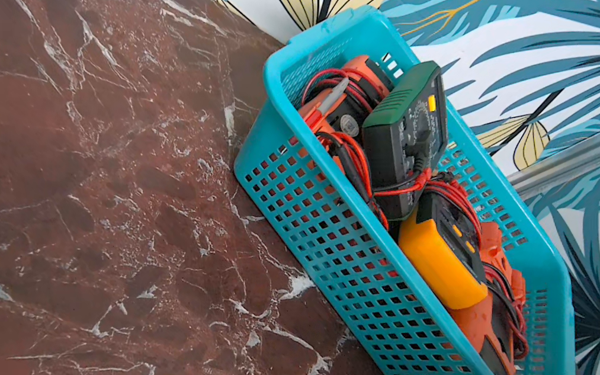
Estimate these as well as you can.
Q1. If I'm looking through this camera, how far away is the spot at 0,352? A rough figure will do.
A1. 18 cm.

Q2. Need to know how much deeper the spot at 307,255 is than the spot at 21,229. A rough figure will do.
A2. 14 cm.

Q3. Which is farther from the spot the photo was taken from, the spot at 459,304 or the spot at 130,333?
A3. The spot at 459,304.

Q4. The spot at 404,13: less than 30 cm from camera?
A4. No.

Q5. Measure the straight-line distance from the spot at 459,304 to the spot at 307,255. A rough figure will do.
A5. 12 cm.

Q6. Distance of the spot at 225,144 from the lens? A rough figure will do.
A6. 38 cm.

